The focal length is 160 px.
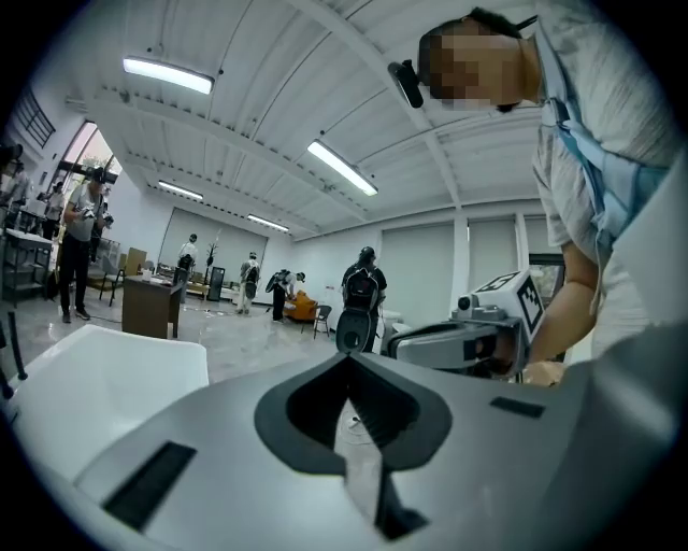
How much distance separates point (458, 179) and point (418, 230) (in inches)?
48.56

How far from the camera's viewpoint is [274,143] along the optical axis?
1824 mm

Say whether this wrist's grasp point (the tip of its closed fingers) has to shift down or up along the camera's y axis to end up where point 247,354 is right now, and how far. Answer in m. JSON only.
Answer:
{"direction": "down", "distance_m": 0.966}

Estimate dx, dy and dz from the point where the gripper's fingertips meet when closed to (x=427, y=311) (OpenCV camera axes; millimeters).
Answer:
(1426, 575, 2490)

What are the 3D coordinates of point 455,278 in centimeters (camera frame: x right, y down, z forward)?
(174.4, 4.4, 226.8)

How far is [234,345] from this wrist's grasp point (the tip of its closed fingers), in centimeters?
253.1

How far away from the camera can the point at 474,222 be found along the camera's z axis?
2.245 meters

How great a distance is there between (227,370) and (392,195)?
11.519ft

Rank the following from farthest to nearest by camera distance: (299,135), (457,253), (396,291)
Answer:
(396,291)
(457,253)
(299,135)

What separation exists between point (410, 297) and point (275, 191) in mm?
3508

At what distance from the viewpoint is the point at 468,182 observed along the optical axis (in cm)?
189.8

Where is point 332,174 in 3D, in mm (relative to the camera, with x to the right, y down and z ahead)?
(-199, -1672, 2435)

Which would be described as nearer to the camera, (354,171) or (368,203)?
(354,171)

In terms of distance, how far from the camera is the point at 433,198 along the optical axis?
8.208 feet

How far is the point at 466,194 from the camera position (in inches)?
82.62

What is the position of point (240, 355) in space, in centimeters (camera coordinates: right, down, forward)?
(-130.3, 100.4, 169.8)

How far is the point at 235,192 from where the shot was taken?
311.8 cm

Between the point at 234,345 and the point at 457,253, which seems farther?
the point at 457,253

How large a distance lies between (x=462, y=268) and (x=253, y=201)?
4.571 metres

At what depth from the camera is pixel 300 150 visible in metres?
1.946

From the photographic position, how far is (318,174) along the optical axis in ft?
8.104

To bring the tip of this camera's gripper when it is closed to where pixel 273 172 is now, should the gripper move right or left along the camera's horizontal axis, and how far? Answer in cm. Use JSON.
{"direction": "left", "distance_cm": 128.6}

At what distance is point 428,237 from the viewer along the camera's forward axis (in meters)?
2.833

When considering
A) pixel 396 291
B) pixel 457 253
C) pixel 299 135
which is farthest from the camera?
pixel 396 291

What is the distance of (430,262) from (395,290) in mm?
865

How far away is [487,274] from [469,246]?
0.540m

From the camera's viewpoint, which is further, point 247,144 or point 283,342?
point 283,342
